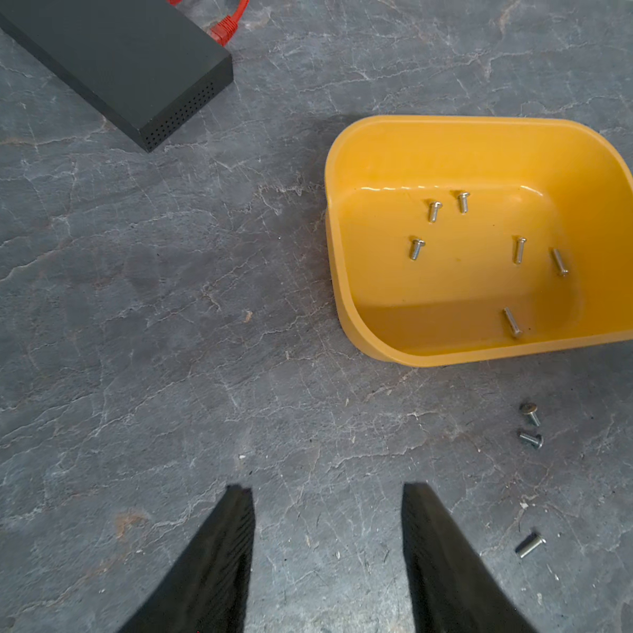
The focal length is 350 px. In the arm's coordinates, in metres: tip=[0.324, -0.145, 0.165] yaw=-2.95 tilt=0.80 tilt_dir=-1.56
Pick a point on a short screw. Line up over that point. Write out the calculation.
Short screw: at (526, 407)
Going straight down, the gripper lands at: (281, 460)
Gap right in the picture ≈ 0.190 m
Gap up in the picture ≈ 0.032 m
Picture right, in the arm's axes = (cos(yaw), sin(yaw)) = (cos(-2.95), sin(-2.95)) = (-0.982, -0.190)
Picture up, in the arm's axes = (-sin(yaw), cos(yaw)) = (0.190, -0.982)
Move = gap right * picture right + gap up * picture up = 0.190 * (-0.982, -0.190) + 0.032 * (0.190, -0.982) = (-0.180, -0.068) m
Target = tip + move = (0.324, -0.145) + (-0.180, -0.068) = (0.144, -0.213) m
Length of the move = sqrt((-0.180)^2 + (-0.068)^2) = 0.192 m
Lined up before the move (within 0.02 m)? 0.192 >= 0.02, so no
